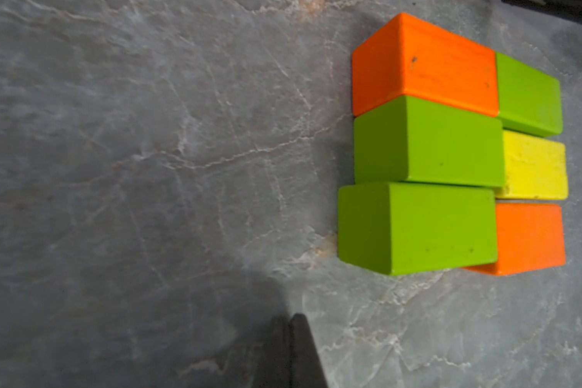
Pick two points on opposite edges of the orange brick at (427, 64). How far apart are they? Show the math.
Physical size ≈ 6.4 cm
Opposite edges: (352, 64), (495, 65)
Size in pixels = sqrt((495 - 352)^2 + (65 - 64)^2) = 143 px
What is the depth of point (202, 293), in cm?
8.9
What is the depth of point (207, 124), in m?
0.094
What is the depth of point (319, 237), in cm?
10.9
